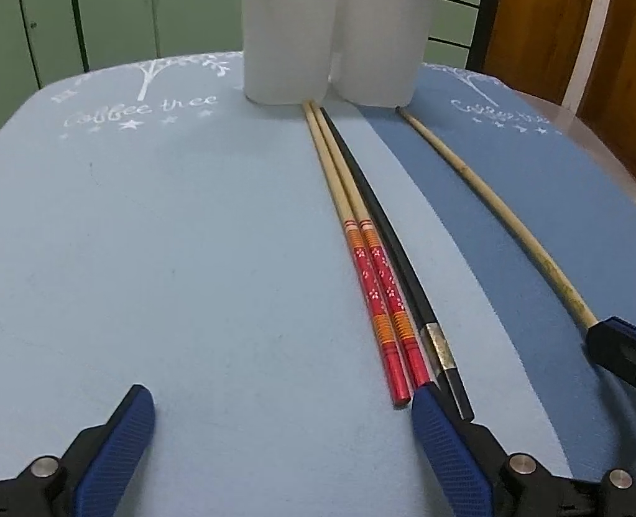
Identify the one closer to the camera: the holder near (332, 34) or the black chopstick near (401, 276).

the black chopstick

How far back from the lens is pixel (86, 48) in mm? A rough figure will do. Don't use digits.

one thousand five hundred seventy-eight millimetres

Which is farther from the spot the photo was taken from, pixel (165, 430) or pixel (45, 157)?

pixel (45, 157)

